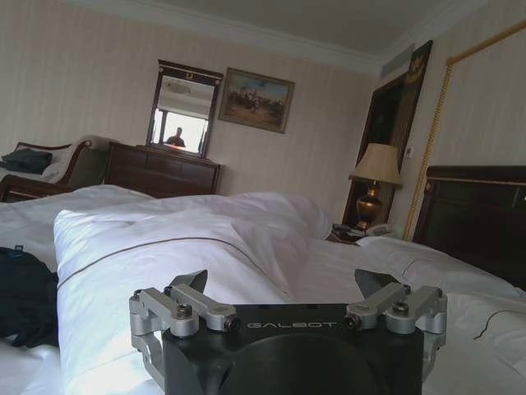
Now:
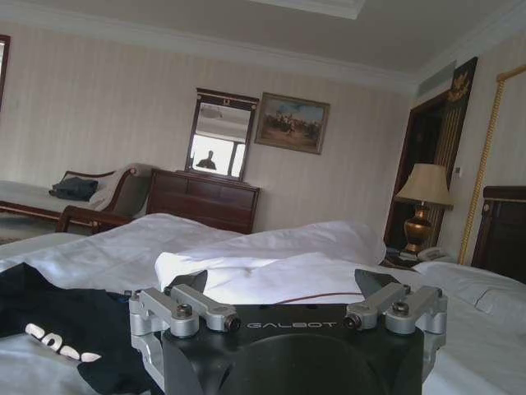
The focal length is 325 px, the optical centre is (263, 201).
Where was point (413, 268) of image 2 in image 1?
[356, 243]
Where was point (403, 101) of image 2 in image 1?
[366, 83]
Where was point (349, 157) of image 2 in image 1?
[312, 137]
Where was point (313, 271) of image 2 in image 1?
[181, 221]
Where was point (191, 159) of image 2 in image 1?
[153, 133]
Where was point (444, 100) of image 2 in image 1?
[402, 82]
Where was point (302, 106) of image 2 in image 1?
[267, 84]
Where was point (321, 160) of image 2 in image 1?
[284, 139]
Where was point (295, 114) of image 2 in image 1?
[260, 92]
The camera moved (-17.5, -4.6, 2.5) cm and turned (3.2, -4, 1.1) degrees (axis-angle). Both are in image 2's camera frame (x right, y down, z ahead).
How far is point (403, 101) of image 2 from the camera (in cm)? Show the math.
Match in image 1: (366, 83)
Lens distortion: small
Corrected for the turn = (366, 83) rotated by (-3.2, 4, -1.1) degrees = (387, 98)
Disparity in x = 387 - 403 = -16 px
Pixels from centre = 387 - 263 = 124 px
Depth = (focal length * move right - pixels from centre * move ahead) / disparity = (325 * (-17.5) - 124 * 2.5) / (-16) = (-5687.5 - 310) / (-16) = -5997.5 / (-16) = 374.8 cm
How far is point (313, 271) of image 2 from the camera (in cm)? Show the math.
Match in image 1: (181, 221)
Lens distortion: small
Corrected for the turn = (181, 221) rotated by (-3.2, 4, -1.1) degrees = (205, 240)
Disparity in x = 205 - 313 = -108 px
Pixels from centre = 205 - 263 = -58 px
Depth = (focal length * move right - pixels from centre * move ahead) / disparity = (325 * (-17.5) - (-58) * 2.5) / (-108) = (-5687.5 - (-145)) / (-108) = -5542.5 / (-108) = 51.3 cm
